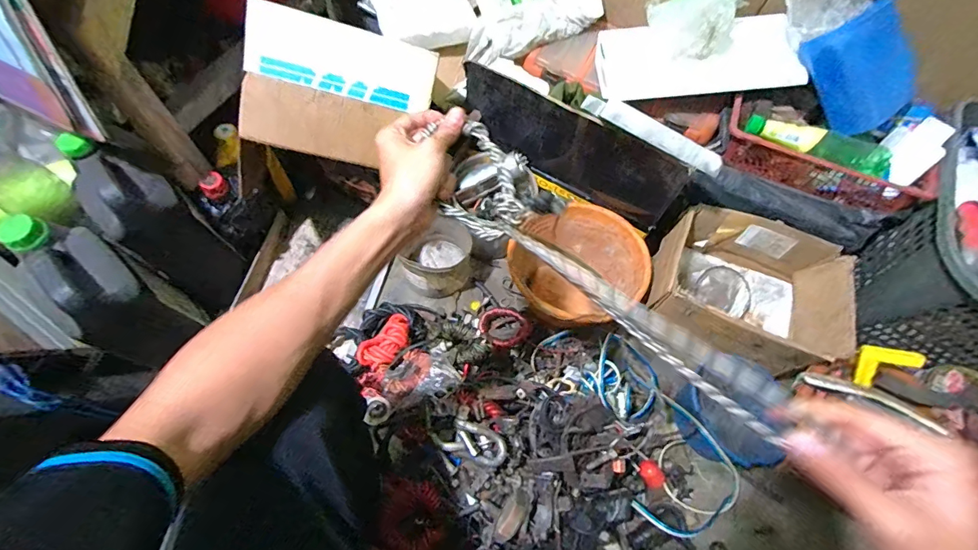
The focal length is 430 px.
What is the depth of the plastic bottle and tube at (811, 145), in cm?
73.6
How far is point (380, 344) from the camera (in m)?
0.771
